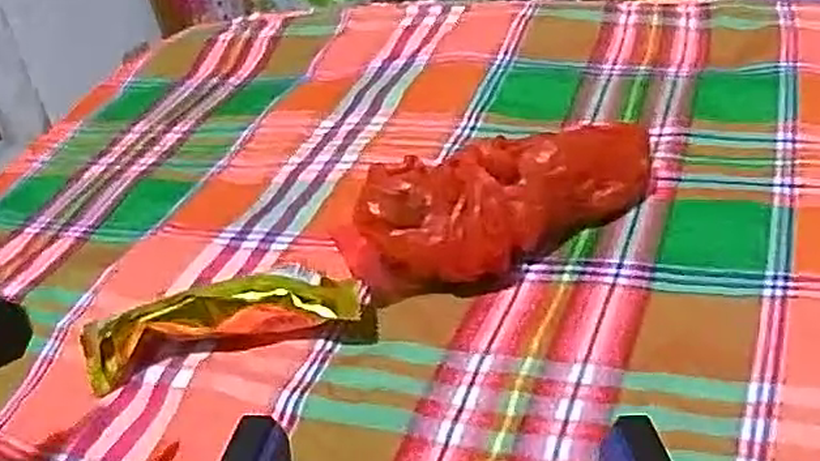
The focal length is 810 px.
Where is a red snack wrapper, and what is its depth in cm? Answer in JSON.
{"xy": [461, 218], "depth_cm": 29.6}
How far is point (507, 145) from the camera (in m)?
0.314
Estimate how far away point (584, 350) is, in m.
0.276
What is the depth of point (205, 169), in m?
0.446
